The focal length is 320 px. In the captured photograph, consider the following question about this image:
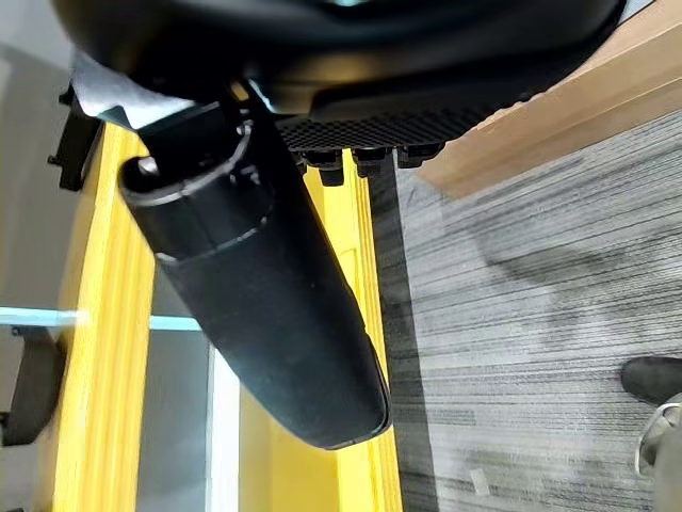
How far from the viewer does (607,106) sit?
1.497ft

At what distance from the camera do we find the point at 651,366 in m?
0.445

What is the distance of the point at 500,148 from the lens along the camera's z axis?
0.539 meters

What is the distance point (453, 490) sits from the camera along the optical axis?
0.601 m

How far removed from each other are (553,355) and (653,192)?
0.949 feet

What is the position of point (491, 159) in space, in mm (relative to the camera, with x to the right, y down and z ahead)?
(265, -177, 563)

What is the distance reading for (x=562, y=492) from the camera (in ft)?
1.624

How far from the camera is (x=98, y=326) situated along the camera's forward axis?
0.329 meters

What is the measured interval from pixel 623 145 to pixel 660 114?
57mm

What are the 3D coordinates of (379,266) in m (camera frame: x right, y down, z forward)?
(0.105, 0.010, 0.827)

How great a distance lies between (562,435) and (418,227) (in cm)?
47.1

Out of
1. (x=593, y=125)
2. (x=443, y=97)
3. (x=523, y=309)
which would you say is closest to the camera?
(x=443, y=97)

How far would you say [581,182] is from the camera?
1.813ft

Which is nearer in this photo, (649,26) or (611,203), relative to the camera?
(649,26)

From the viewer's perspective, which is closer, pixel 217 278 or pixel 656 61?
pixel 217 278

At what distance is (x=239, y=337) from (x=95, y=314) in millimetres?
340

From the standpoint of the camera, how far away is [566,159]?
573 millimetres

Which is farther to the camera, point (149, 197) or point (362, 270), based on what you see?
point (362, 270)

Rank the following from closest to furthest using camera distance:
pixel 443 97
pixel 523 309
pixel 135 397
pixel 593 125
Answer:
pixel 443 97, pixel 135 397, pixel 593 125, pixel 523 309

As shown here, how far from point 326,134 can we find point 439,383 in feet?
2.216

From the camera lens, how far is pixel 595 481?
0.470 m

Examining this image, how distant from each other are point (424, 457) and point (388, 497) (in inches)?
6.30

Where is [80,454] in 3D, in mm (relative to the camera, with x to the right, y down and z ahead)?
(-237, 177, 294)
